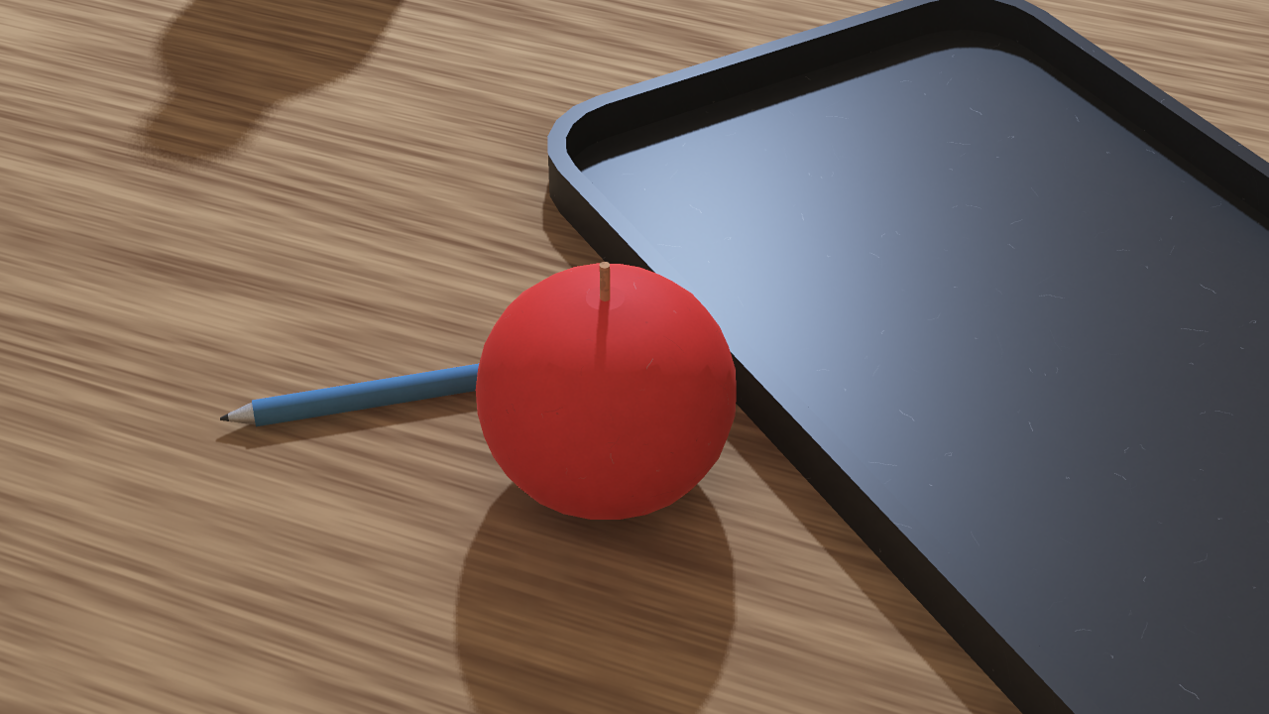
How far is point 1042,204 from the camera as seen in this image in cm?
56.9

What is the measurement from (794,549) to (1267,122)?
0.26 m

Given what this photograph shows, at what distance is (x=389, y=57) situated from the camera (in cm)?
64.1

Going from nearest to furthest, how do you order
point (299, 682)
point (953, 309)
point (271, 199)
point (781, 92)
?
1. point (299, 682)
2. point (953, 309)
3. point (271, 199)
4. point (781, 92)

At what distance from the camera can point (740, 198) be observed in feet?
1.88

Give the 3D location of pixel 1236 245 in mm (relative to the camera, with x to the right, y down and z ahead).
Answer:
(182, -34, 554)

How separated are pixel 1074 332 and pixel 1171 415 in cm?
4.0

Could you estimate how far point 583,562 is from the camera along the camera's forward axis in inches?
18.08

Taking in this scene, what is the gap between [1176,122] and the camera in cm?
58.6

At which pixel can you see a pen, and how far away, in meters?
[356,397], 0.497 meters

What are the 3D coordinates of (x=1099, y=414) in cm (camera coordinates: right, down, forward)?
(12.6, 1.5, 49.6)

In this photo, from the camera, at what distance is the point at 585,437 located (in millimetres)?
432

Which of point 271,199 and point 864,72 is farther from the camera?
point 864,72

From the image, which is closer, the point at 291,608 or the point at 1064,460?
the point at 291,608

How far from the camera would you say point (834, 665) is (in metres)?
0.43

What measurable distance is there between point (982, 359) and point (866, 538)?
0.08 meters

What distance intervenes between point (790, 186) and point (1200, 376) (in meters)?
0.14

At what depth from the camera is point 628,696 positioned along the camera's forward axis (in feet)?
1.40
